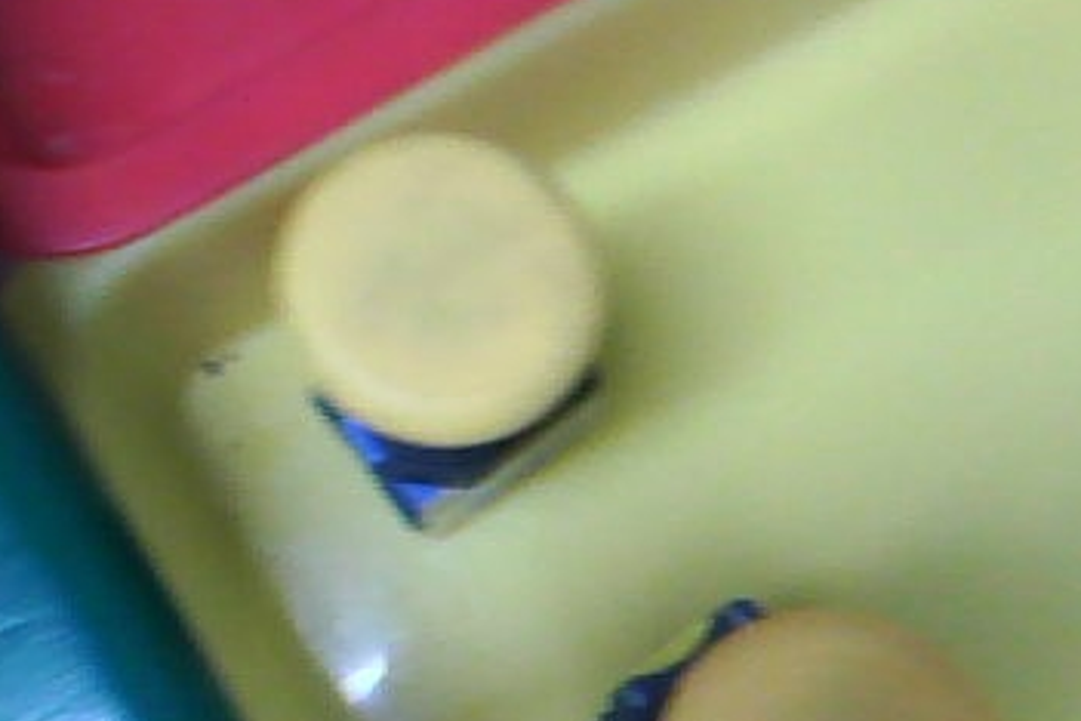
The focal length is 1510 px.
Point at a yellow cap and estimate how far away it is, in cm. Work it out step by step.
Position in the image: (438, 278)
Edge pixels: (370, 148), (511, 432)
Size in the image = √((511 - 370)² + (432 - 148)²) = 317 px
Real size ≈ 3.8 cm
Distance from the camera = focal length × real size / size in the image = 1510 × 3.8 / 317 = 18.1 cm
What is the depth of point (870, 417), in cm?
24.7
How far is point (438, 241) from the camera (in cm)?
18.0
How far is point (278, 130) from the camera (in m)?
0.232
